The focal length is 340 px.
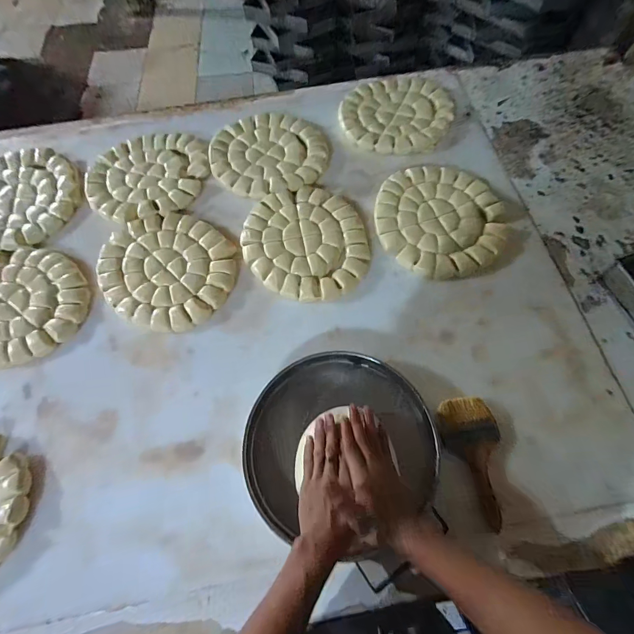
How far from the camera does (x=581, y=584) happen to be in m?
0.657

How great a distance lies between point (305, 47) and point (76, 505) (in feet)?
8.306

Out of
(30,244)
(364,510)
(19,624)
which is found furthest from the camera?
(30,244)

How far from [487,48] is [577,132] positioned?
4.115 ft

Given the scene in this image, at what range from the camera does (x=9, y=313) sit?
27.83 inches

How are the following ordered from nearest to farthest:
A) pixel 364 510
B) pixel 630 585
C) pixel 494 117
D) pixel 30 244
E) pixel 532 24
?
pixel 364 510 < pixel 630 585 < pixel 30 244 < pixel 494 117 < pixel 532 24

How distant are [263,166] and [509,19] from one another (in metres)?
1.671

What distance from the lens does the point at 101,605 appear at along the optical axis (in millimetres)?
517

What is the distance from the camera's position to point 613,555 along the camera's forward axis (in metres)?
0.509

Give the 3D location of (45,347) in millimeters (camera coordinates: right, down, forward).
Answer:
(-542, 61, 686)

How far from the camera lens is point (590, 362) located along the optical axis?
63.7cm

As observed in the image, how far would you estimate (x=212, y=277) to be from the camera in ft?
2.401

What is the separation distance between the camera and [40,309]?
2.330 ft

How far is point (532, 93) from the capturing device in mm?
940

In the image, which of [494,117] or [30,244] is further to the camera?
[494,117]

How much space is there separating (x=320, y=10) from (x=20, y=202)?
203.6 centimetres

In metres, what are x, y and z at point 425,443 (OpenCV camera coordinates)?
(0.184, 0.214, 0.565)

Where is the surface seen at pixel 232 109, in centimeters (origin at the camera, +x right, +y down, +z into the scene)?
(-23.7, -58.3, 97.3)

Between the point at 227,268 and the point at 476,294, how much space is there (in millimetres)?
532

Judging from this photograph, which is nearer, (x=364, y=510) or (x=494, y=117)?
(x=364, y=510)

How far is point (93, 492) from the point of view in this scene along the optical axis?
0.576m

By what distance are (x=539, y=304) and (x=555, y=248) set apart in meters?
0.158

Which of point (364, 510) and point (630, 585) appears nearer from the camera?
point (364, 510)
